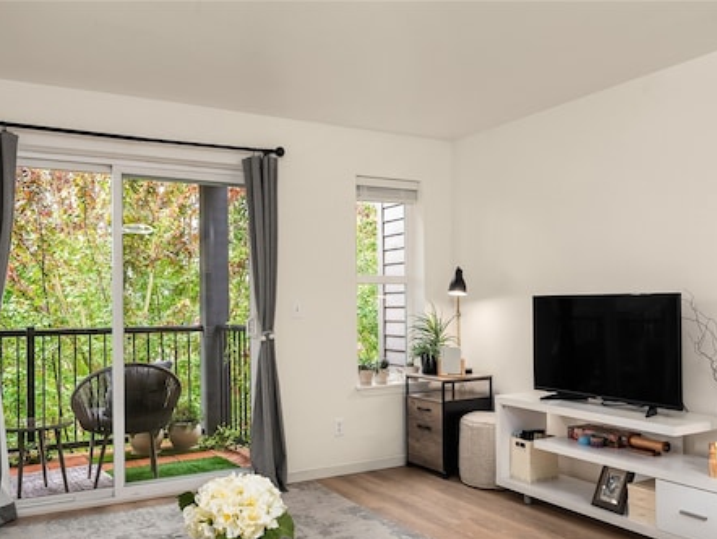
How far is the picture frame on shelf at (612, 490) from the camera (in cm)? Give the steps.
Edge pixels: (619, 469), (608, 511)
Physical size: about 24.1 cm
Size in the image = sqrt((619 - 608)^2 + (511 - 469)^2) = 43 px
Focal length: about 680 px
Depth = focal length * physical size / size in the image = 680 * 24.1 / 43 = 381.1 cm
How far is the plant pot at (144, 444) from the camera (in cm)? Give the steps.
Edge pixels: (129, 444), (162, 444)
Physical size: about 21.4 cm
Size in the image = 162 - 129 = 33 px
Depth = focal length * physical size / size in the image = 680 * 21.4 / 33 = 441.0 cm
